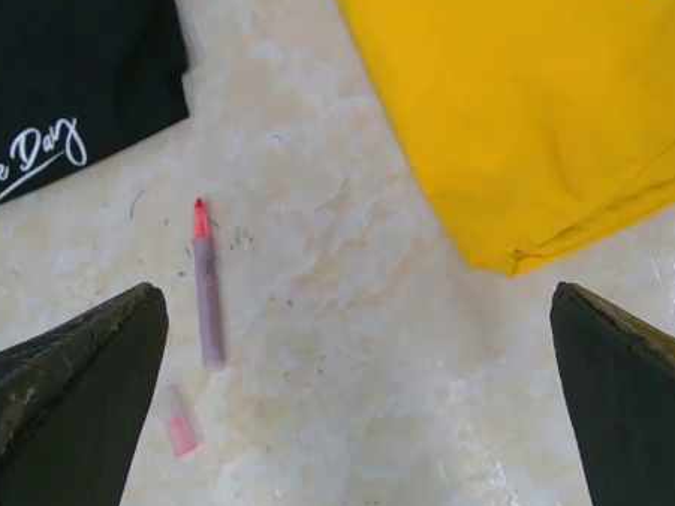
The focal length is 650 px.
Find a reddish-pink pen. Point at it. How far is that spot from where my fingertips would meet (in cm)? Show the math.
Where the fingertips would meet: at (357, 296), depth ≈ 14.9 cm
Reddish-pink pen: at (207, 280), depth ≈ 39.1 cm
Ahead = object depth − fingertip depth = 39.1 − 14.9 = 24.2 cm
Right of the fingertips ≈ -9.7 cm
Down from the fingertips ≈ 2.4 cm
Distance = √(ahead² + right² + down²) = √(24.2² + (-9.7)² + 2.4²) = 26.2 cm
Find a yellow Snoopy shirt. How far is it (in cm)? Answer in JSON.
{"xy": [638, 39], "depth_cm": 32.5}
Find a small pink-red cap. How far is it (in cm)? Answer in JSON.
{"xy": [177, 421], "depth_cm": 38.7}
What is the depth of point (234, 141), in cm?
40.7
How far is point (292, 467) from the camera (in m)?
0.364
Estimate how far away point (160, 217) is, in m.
0.414
